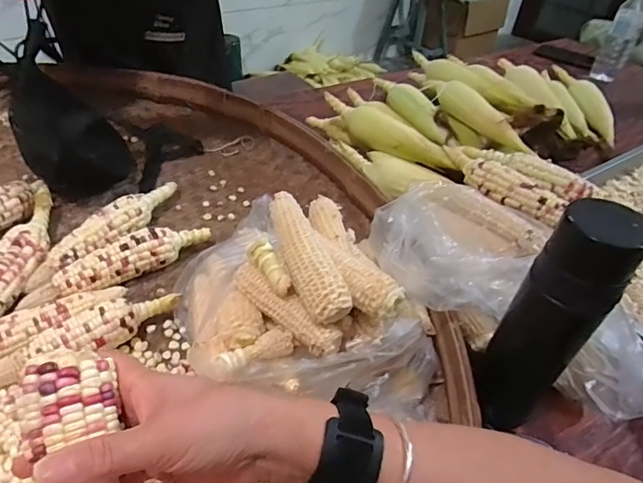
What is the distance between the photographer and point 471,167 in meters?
0.663

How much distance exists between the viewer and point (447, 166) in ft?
2.298

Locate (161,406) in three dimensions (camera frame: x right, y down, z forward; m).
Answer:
(-0.090, 0.092, 0.251)

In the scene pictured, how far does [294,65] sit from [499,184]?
2298mm

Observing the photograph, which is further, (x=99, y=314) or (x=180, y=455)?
(x=99, y=314)

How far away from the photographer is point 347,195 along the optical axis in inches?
26.25

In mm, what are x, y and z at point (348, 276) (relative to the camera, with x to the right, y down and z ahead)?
(23, 30, 395)

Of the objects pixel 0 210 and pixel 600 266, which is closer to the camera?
pixel 600 266

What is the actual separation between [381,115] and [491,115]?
7.56 inches

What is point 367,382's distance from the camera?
0.426 metres

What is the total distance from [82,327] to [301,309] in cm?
22.8

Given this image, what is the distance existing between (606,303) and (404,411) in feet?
0.674

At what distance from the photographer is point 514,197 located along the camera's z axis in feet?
2.057

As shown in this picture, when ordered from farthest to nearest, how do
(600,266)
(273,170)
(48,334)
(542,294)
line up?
(273,170) > (48,334) > (542,294) > (600,266)

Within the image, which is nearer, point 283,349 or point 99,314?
point 283,349

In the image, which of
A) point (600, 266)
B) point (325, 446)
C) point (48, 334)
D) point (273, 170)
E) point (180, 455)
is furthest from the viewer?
point (273, 170)

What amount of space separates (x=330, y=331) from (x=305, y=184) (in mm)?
365

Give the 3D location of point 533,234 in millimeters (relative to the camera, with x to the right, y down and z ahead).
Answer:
(234, -7, 513)

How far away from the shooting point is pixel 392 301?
1.235 ft

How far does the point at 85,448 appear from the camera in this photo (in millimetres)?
219

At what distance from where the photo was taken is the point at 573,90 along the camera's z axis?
1125mm

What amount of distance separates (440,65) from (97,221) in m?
0.703

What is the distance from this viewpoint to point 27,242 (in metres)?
0.530
